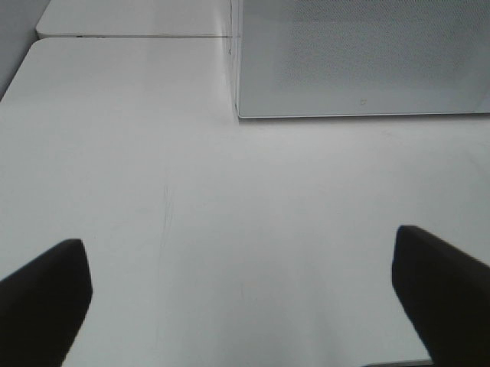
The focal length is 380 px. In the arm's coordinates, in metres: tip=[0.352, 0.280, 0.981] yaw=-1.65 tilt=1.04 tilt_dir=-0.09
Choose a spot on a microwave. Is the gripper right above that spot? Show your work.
Microwave: at (308, 57)
Where the gripper would land: below the image
Gap right in the image: about 0.090 m
Gap up in the image: about 0.357 m
Image right, in the arm's axes = (cos(yaw), sin(yaw)) = (cos(-1.65), sin(-1.65)) = (-0.079, -0.997)
Image up, in the arm's axes = (-sin(yaw), cos(yaw)) = (0.997, -0.079)
Move = gap right * image right + gap up * image up = 0.090 * (-0.079, -0.997) + 0.357 * (0.997, -0.079) = (0.349, -0.118) m
Target = tip + move = (0.352, 0.280) + (0.349, -0.118) = (0.701, 0.162) m
Distance to move = sqrt(0.349^2 + (-0.118)^2) = 0.368 m
Lined up (within 0.02 m)? 0.368 >= 0.02, so no
